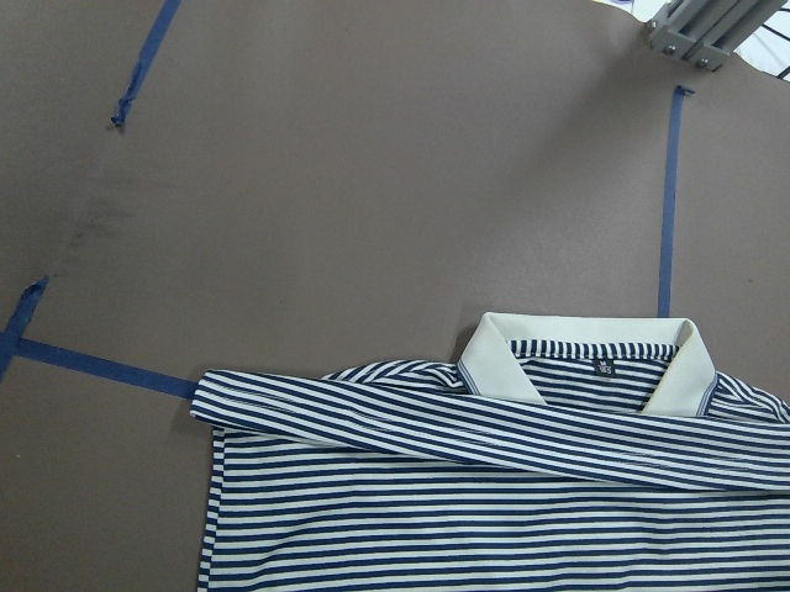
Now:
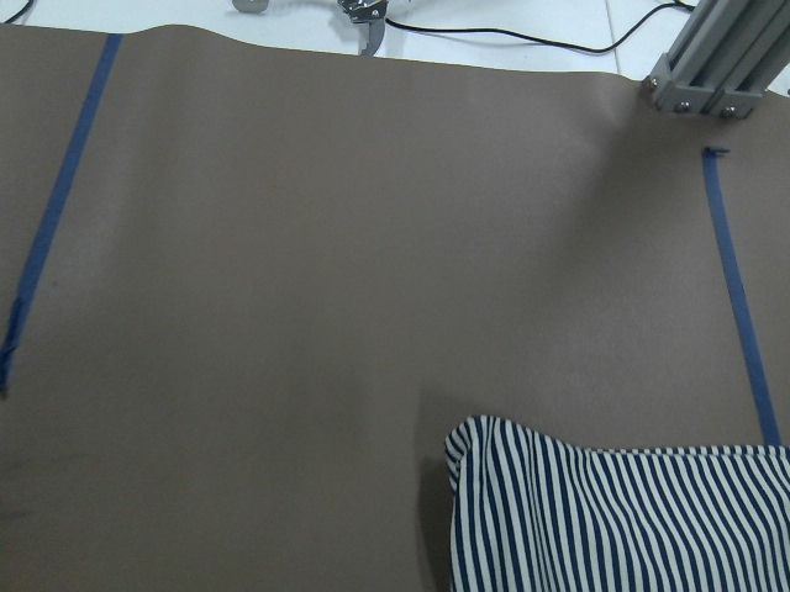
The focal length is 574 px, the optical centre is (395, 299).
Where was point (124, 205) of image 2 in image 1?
[167, 52]
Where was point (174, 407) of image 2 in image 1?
[180, 246]
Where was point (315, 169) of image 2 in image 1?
[353, 66]
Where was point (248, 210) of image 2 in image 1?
[283, 87]
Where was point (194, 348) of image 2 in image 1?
[208, 198]
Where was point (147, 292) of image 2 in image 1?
[174, 138]
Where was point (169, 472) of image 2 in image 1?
[165, 300]
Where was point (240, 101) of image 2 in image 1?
out of view
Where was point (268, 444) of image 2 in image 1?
[258, 298]
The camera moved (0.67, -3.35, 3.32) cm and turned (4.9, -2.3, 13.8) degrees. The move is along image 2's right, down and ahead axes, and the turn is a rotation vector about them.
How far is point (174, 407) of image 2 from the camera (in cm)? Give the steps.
In image 1: (180, 246)
Lens distortion: small
Corrected for the turn = (180, 246) rotated by (-4.9, 2.3, -13.8) degrees = (205, 344)
Disparity in y = 344 - 407 = -63 px
Pixels from centre = 344 - 299 = 45 px
Depth = (focal length * move down - pixels from centre * move ahead) / disparity = (574 * (-3.35) - 45 * 3.32) / (-63) = (-1922.9 - 149.4) / (-63) = -2072.3 / (-63) = 32.9 cm
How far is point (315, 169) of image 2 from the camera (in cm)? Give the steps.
In image 1: (353, 66)
Lens distortion: small
Corrected for the turn = (353, 66) rotated by (-4.9, 2.3, -13.8) degrees = (330, 135)
Disparity in y = 135 - 169 = -34 px
Pixels from centre = 135 - 299 = -164 px
Depth = (focal length * move down - pixels from centre * move ahead) / disparity = (574 * (-3.35) - (-164) * 3.32) / (-34) = (-1922.9 - (-544.48)) / (-34) = -1378.42 / (-34) = 40.5 cm
